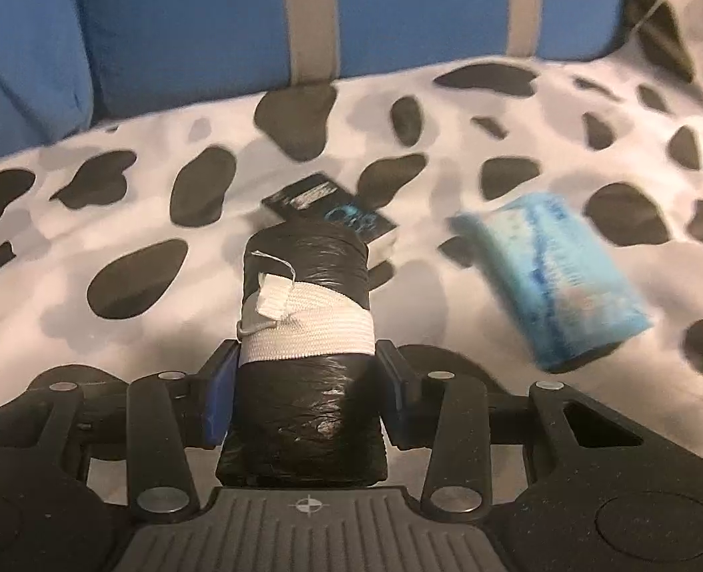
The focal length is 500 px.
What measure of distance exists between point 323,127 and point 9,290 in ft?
0.87

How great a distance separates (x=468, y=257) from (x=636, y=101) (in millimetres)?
316

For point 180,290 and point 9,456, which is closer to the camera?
point 9,456

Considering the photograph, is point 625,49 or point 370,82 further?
point 625,49

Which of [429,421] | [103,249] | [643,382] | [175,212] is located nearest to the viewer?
[429,421]

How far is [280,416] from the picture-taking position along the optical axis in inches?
4.96

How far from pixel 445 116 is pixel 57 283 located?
315 millimetres

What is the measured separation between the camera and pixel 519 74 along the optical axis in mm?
420

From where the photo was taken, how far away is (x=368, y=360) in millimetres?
140

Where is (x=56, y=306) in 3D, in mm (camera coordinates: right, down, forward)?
(-163, 15, 241)

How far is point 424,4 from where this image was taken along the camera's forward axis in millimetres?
392

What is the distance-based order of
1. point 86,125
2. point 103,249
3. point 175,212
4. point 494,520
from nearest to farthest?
point 494,520
point 103,249
point 175,212
point 86,125

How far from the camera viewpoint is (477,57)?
1.444 feet

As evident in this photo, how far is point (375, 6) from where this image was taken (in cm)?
38.0

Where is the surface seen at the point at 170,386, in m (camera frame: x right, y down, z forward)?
(-0.040, 0.023, 0.105)

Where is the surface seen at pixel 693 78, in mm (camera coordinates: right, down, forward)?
(398, -221, 430)

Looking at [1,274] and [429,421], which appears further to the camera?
[1,274]

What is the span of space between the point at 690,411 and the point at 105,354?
12.44 inches

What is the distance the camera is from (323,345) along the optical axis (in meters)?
0.14

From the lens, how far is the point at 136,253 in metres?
0.28

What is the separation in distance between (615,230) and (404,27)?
25.3 centimetres

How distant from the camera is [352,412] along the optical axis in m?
0.13

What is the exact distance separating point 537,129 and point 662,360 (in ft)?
0.70
